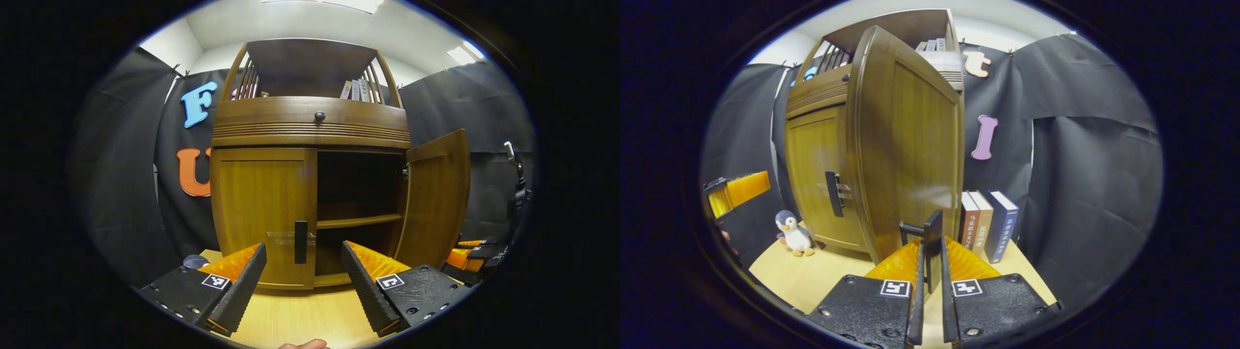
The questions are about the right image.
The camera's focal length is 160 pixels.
Query: From where this photo was taken, how far away is the surface at column 1006, row 83?
Result: 31.7 inches.
Query: From where this photo was taken, how far away is the surface at column 852, row 87?
Result: 3.4 inches.
Query: From where this photo was taken, how far away is the surface at column 882, row 82?
Result: 4.1 inches.
Query: From where this photo was taken, how far away is the surface at column 955, row 168?
Result: 13.0 inches.
Query: From where this photo was taken, how far away is the surface at column 818, row 100?
Result: 11.2 inches.
Query: From where this photo was taken, how far away is the surface at column 1041, row 130?
Result: 29.0 inches.
